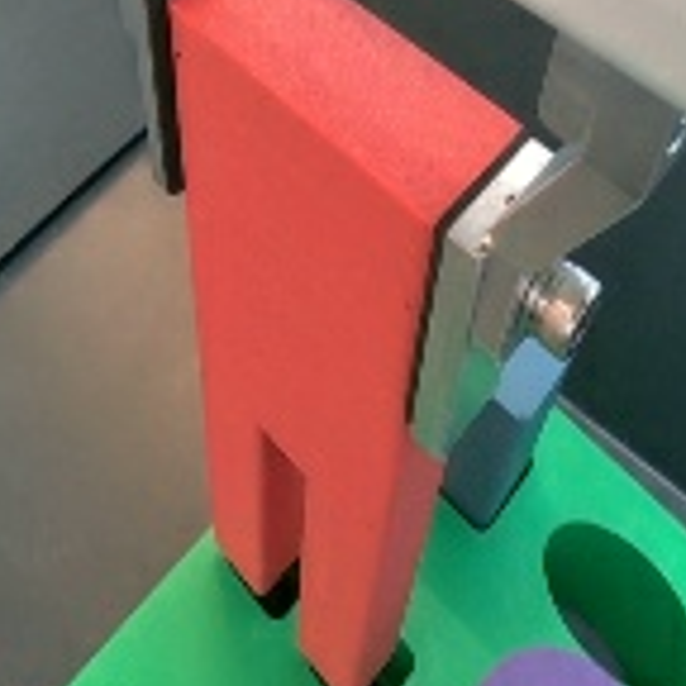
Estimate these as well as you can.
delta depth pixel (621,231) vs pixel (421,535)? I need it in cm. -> 14.2 cm.
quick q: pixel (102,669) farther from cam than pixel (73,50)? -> No.
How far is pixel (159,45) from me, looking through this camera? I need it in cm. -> 13.5 cm.
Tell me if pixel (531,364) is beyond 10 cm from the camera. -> Yes.
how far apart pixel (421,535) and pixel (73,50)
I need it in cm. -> 30.7 cm.
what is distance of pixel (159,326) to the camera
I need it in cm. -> 35.6 cm.
